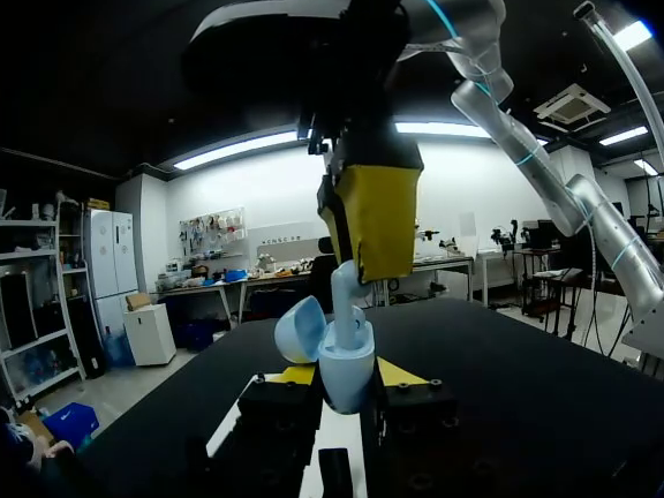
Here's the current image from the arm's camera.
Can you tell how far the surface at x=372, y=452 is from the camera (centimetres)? Around 15.7 cm.
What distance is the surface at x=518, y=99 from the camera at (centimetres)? Around 245.2 cm.
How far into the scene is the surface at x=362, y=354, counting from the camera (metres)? Around 0.091 m.
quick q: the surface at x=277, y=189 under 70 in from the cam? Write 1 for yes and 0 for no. 0
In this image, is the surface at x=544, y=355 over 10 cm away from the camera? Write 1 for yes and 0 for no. 1
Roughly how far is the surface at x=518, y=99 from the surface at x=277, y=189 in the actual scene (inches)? Around 159.3 in.
